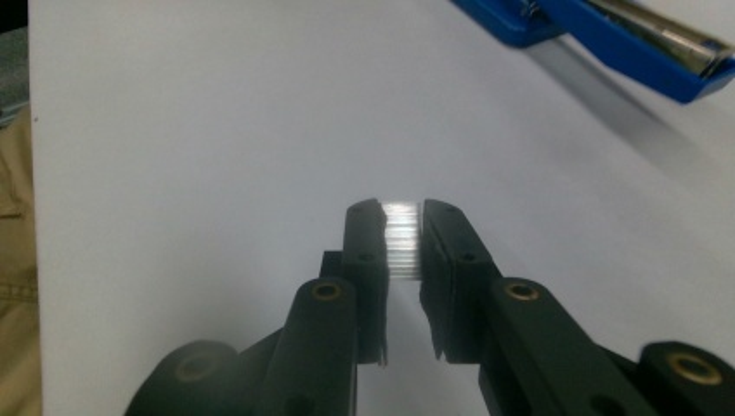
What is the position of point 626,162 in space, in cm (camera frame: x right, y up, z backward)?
(11.6, 2.0, -16.6)

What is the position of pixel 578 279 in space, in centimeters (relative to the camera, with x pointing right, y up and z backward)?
(7.8, -2.7, -13.9)

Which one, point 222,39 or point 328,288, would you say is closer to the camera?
point 328,288

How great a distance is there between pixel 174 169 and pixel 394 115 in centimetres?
10.6

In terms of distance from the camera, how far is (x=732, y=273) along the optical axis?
139 mm

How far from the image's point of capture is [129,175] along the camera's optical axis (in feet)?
0.563

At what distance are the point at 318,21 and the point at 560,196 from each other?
0.170 metres

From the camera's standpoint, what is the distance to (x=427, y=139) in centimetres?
17.7

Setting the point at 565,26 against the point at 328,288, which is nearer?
the point at 328,288

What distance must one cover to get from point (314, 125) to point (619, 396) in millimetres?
161

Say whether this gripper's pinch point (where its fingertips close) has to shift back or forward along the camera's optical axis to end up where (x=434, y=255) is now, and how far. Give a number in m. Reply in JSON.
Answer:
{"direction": "back", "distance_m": 0.027}

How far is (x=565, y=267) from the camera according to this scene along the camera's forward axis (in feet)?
0.466

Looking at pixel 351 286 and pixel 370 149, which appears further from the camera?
pixel 370 149

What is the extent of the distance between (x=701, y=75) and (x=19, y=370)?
0.371 m

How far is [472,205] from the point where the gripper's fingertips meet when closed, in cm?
5.8

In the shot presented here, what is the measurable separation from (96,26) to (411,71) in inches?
7.84

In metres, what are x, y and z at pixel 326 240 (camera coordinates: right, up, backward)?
(-0.016, -0.013, -0.151)

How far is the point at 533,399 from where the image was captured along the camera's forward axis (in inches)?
2.01

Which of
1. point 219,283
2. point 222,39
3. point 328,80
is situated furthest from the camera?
point 222,39

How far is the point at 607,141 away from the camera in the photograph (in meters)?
0.173

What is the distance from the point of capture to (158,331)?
0.442 feet

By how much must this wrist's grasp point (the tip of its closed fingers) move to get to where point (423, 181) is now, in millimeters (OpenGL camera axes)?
(16, 18, -52)

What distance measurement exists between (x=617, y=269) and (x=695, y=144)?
0.081 metres

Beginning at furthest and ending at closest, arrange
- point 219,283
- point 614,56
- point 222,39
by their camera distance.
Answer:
point 222,39
point 614,56
point 219,283

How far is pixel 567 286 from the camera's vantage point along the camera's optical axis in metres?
0.138

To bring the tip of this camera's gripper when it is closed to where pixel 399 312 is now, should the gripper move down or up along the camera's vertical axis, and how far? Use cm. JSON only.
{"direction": "down", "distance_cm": 3.1}

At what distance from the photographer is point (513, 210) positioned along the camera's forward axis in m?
0.155
